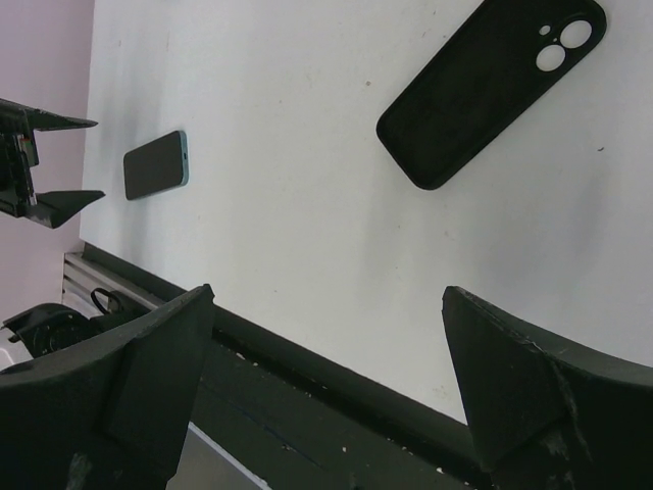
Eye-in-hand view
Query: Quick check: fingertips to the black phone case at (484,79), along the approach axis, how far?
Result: 18.3 centimeters
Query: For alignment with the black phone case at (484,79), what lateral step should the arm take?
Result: right by 10.7 centimeters
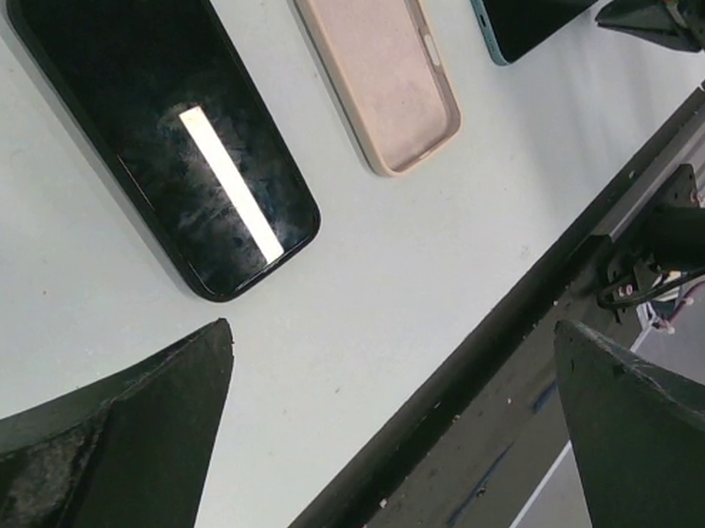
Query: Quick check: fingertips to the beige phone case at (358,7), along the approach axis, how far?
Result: 22.6 centimeters
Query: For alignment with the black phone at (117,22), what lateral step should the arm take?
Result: left by 11.1 centimeters
